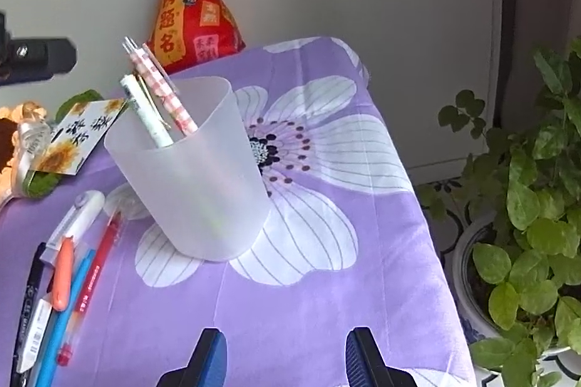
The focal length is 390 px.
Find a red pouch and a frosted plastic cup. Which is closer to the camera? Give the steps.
Red pouch: pixel (195, 26), depth ≈ 45.6 cm
Frosted plastic cup: pixel (202, 190), depth ≈ 19.8 cm
Compare the depths: 19.8 < 45.6
Closer: frosted plastic cup
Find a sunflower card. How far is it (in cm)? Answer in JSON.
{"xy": [84, 125], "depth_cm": 36.6}
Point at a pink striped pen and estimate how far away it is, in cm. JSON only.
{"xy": [150, 71], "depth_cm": 20.4}
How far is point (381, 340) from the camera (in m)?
0.187
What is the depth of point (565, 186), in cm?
34.8
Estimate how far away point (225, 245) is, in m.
0.233
